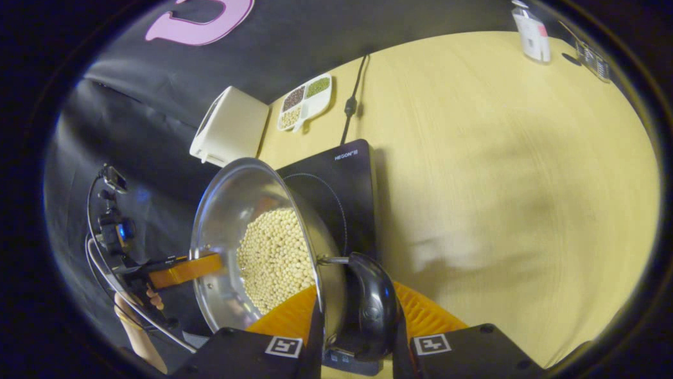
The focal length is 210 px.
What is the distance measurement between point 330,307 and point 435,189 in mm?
138

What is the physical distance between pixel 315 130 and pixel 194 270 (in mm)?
301

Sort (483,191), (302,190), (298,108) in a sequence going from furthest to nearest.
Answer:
(298,108)
(302,190)
(483,191)

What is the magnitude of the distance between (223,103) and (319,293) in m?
0.46

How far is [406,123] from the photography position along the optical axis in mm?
209

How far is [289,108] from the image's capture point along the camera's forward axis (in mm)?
357

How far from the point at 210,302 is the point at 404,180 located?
334mm

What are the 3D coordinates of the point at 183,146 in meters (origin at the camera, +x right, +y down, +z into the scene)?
(-0.620, -0.202, 0.642)

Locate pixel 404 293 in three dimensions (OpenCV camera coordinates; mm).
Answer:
(41, 72, 106)

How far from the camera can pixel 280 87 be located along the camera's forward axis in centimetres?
49.7

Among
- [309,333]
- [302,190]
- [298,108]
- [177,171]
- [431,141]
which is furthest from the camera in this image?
[177,171]

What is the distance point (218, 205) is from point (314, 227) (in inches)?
8.07

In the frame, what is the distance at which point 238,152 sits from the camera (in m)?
0.41

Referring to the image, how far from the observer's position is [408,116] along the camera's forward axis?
21.0 cm

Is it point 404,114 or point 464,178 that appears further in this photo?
point 404,114

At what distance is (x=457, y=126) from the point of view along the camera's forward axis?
0.559 feet

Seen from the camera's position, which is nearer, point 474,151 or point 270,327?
point 270,327

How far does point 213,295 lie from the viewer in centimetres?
23.5

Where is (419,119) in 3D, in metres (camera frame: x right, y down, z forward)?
(0.088, -0.088, 0.200)

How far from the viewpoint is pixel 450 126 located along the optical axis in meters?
0.17

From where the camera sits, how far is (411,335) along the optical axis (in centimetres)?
6.3

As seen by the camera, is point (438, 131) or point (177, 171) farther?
point (177, 171)

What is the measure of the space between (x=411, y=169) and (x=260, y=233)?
0.704 ft
